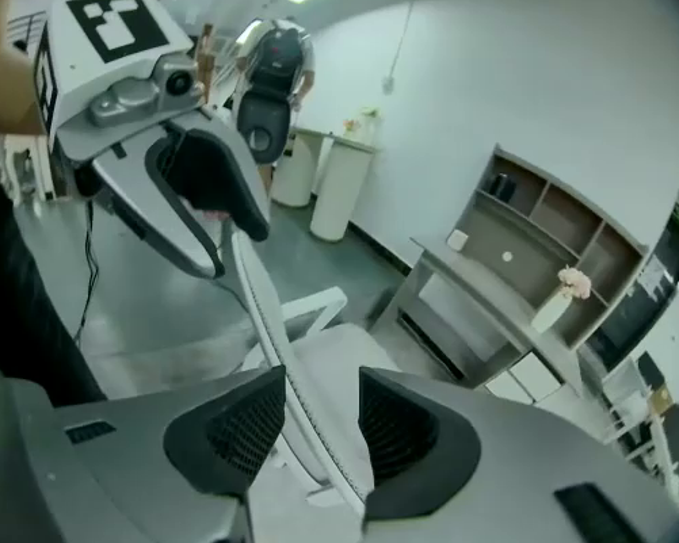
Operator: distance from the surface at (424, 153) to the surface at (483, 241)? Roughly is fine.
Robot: roughly 2 ft
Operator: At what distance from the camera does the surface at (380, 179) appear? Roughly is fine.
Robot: roughly 5 ft
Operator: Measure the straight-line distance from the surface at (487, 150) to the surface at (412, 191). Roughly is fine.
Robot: roughly 2 ft
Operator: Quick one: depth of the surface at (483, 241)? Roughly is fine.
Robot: roughly 3 ft
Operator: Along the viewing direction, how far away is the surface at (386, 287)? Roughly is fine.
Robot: roughly 4 ft
